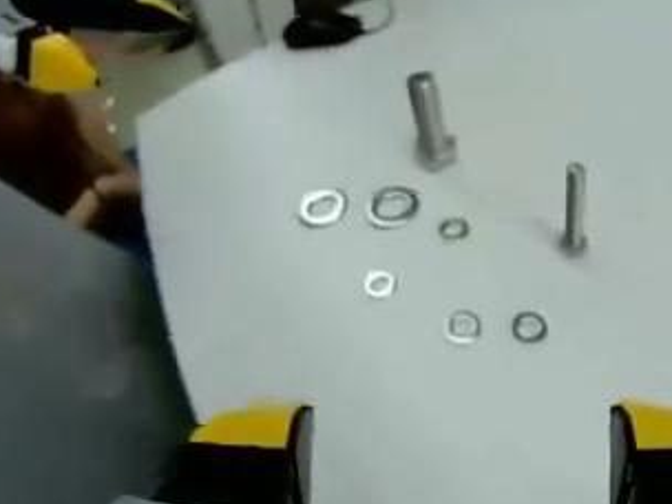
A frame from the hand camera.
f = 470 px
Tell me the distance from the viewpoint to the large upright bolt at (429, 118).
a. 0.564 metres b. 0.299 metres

b

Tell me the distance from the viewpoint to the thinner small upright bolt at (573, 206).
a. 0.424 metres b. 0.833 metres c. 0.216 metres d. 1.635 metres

c

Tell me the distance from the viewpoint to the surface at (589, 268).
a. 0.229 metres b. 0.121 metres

a

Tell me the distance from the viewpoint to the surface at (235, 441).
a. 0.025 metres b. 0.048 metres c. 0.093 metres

c

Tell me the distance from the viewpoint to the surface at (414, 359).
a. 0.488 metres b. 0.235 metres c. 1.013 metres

b

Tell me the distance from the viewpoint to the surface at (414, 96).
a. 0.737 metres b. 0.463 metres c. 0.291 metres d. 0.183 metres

c

